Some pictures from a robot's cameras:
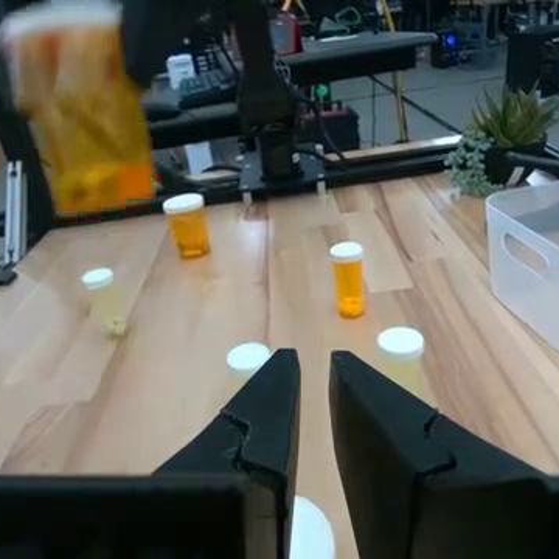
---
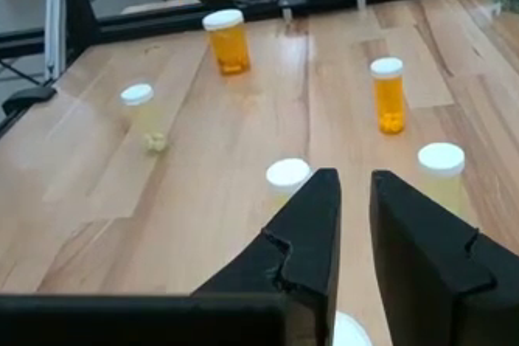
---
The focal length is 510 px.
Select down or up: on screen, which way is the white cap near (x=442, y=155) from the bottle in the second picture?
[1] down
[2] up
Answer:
[1]
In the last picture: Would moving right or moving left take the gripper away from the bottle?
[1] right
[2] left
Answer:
[2]
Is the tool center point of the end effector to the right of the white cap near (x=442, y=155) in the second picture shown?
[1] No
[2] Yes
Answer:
[1]
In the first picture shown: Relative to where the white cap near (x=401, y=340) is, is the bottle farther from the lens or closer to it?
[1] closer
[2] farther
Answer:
[2]
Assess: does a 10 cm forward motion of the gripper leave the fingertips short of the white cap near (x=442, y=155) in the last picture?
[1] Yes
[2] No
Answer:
[1]
